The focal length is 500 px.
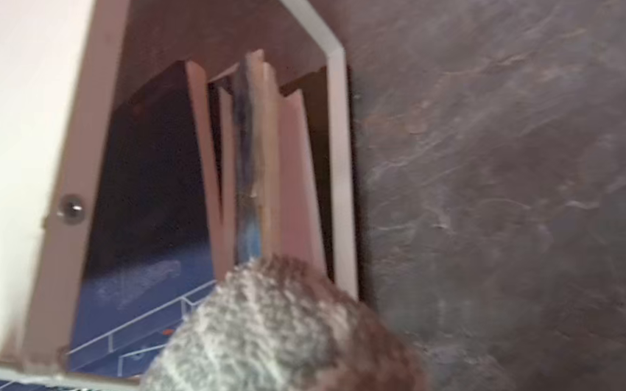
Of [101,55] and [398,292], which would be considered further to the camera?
[398,292]

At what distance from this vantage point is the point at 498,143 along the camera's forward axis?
25.2 cm

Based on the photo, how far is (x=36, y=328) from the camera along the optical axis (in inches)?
4.33

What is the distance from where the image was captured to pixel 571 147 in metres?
0.232

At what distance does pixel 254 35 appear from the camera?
1.304 ft

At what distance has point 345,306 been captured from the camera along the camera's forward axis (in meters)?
0.091

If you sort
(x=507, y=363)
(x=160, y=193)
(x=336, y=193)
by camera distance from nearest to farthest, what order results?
(x=507, y=363), (x=160, y=193), (x=336, y=193)

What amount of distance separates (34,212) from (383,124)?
0.210 meters

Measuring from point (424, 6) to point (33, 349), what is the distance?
27.9 cm

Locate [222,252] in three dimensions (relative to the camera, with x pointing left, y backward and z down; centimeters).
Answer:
(4.1, -21.9, 2.4)

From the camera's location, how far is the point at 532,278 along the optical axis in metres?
0.221

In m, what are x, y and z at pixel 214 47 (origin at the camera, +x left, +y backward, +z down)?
(0.085, -0.423, -0.117)

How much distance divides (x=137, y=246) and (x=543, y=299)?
0.626 ft

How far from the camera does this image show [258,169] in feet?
0.794

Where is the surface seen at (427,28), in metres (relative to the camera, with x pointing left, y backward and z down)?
(-0.068, -0.304, -0.093)

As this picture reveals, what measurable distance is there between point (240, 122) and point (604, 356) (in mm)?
188

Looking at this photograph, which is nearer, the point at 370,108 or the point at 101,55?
the point at 101,55

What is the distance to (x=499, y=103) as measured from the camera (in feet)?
0.855

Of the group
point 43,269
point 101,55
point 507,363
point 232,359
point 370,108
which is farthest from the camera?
point 370,108

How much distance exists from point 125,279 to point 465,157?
0.182m

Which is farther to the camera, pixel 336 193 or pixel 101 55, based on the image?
pixel 336 193

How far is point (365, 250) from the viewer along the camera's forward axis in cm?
27.1

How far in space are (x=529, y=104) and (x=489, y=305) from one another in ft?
0.315
